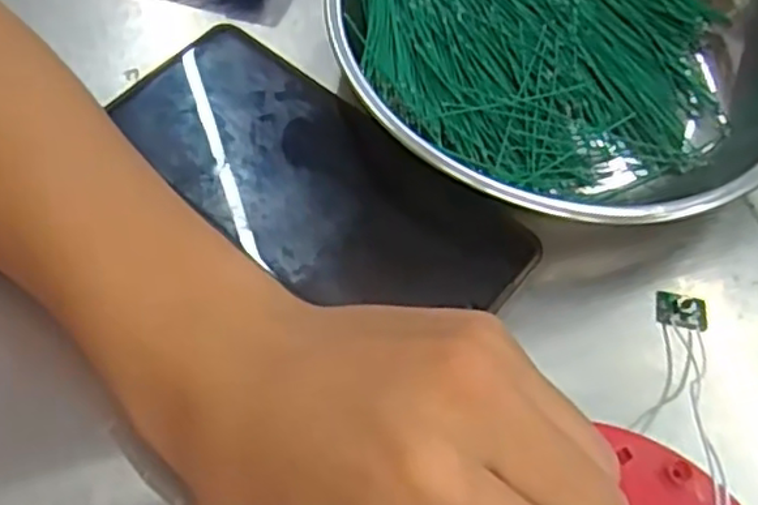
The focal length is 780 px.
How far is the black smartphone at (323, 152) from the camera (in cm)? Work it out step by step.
Opposite edges: (146, 75), (495, 312)
True size across the view ≈ 15.7 cm
Apparent size = √((495 - 146)² + (312 - 75)²) = 422 px
Distance from the camera = focal length · true size / apparent size = 780 · 15.7 / 422 = 29.0 cm
